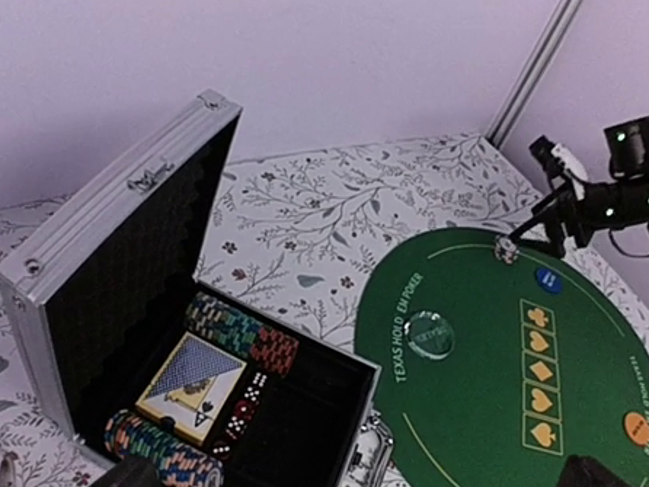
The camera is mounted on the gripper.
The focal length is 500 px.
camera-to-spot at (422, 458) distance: 0.445 m.
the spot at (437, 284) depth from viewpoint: 0.616 m.
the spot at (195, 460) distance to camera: 0.353 m.
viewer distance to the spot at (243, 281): 0.538 m.
